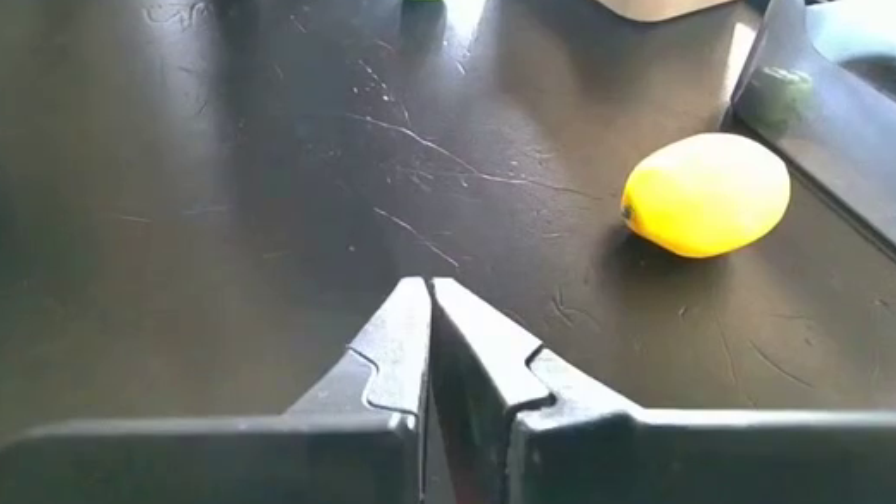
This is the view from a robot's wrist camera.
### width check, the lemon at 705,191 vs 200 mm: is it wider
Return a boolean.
False

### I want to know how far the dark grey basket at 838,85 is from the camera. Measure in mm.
263

